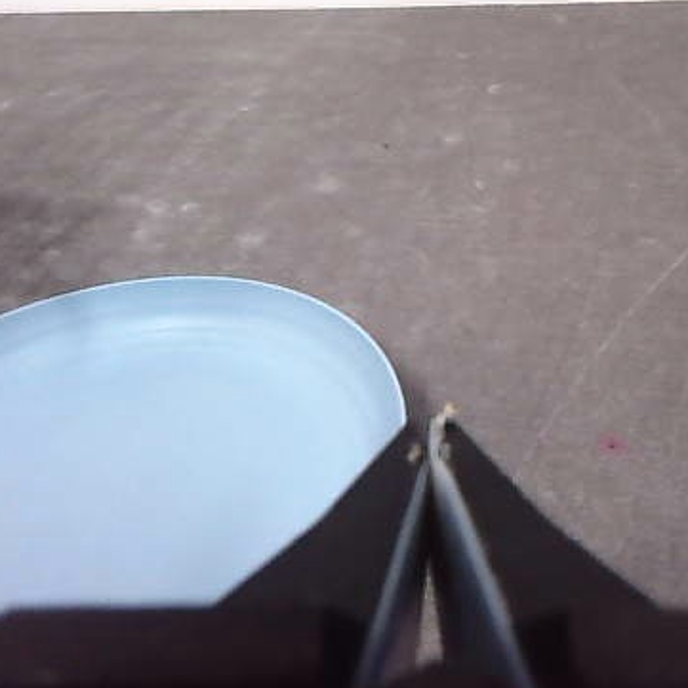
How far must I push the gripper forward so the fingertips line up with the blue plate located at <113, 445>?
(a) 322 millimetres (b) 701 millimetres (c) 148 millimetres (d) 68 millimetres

(c)

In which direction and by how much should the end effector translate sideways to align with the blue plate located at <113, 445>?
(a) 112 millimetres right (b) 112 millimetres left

(b)

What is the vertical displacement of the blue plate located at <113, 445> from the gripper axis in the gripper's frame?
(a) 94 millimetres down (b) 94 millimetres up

(a)

